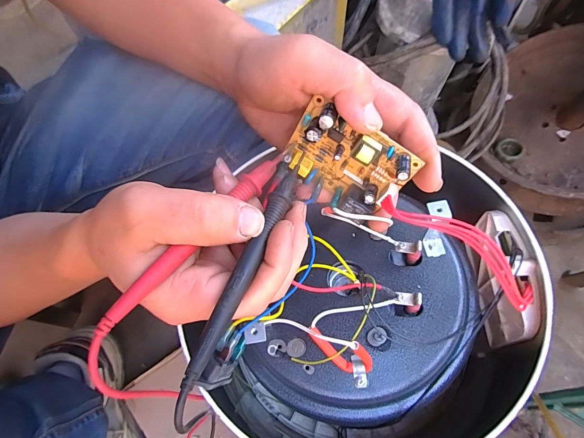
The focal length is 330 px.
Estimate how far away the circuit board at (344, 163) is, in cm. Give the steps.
Endpoints: (301, 118), (409, 181)
Actual span ≈ 7.7 cm
Apparent span = √((409 − 301)² + (181 − 118)²) = 125 px
Distance from the camera = focal length × actual span / apparent span = 330 × 7.7 / 125 = 20.3 cm
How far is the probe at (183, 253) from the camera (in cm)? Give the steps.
Endpoints: (101, 331), (279, 156)
Actual span ≈ 12.8 cm
Apparent span = √((279 − 101)² + (331 − 156)²) = 250 px
Distance from the camera = focal length × actual span / apparent span = 330 × 12.8 / 250 = 16.9 cm
